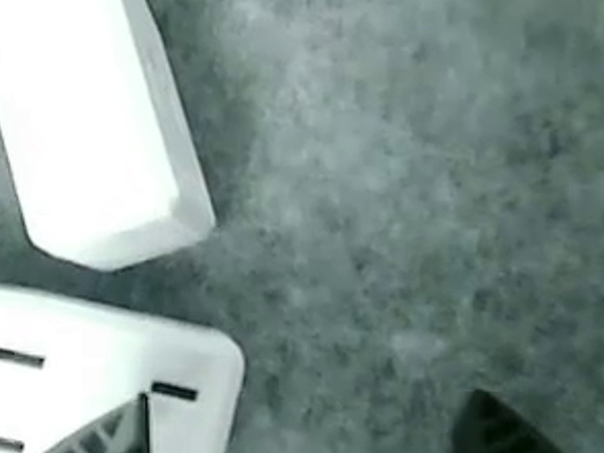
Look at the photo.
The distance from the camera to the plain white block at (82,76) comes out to 12.0cm.
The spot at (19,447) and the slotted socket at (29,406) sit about 0.6cm from each other.
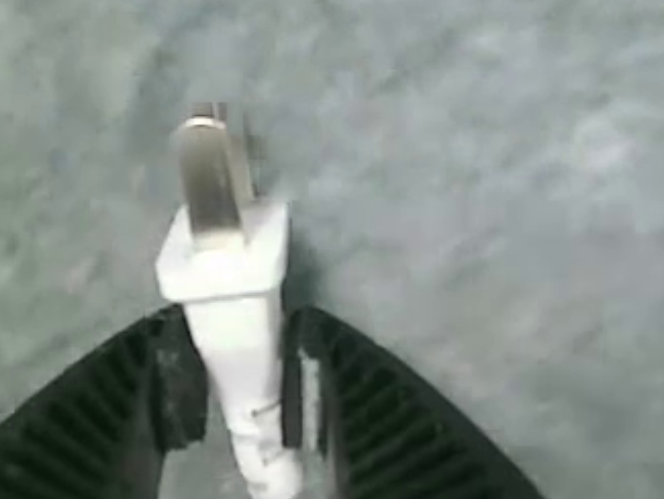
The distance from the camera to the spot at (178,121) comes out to 12.1cm.
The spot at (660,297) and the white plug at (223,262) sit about 5.6cm from each other.
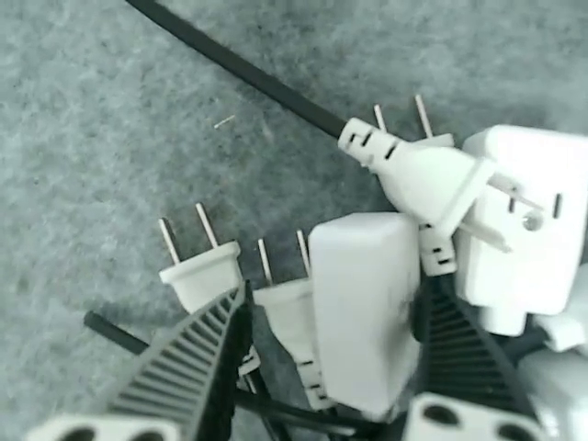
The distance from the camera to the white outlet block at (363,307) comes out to 10.5cm.
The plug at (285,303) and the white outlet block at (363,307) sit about 2.9cm from each other.
